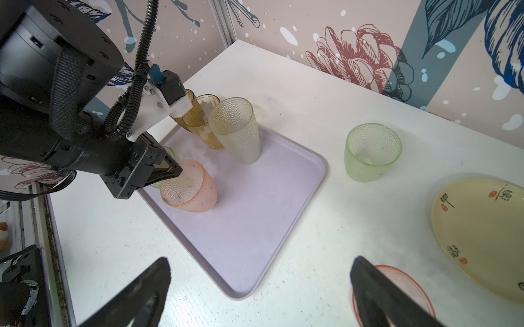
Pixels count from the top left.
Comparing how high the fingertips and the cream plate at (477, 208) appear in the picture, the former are lower.
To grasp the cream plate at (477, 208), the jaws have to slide right.
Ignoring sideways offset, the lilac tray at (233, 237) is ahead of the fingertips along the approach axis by 6.8 inches.
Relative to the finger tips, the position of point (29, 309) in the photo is lower.
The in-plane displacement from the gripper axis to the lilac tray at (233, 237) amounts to 1.8 inches left and 6.8 inches down.
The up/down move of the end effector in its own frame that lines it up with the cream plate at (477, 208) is 3.7 inches down.
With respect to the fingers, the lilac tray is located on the left.
